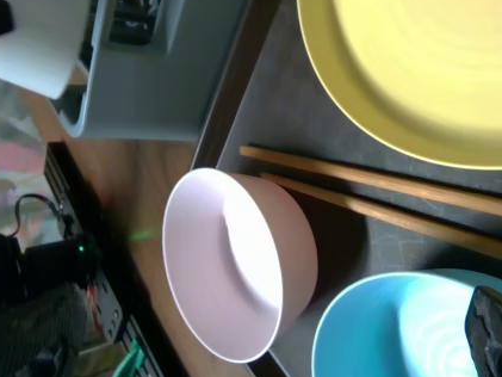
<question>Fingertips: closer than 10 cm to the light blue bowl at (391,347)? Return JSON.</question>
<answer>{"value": false}</answer>
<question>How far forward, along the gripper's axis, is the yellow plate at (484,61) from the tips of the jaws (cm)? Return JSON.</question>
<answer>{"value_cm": 9.6}</answer>
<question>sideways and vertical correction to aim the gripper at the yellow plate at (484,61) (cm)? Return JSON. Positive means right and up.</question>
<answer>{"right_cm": 9.0, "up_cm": 4.8}</answer>
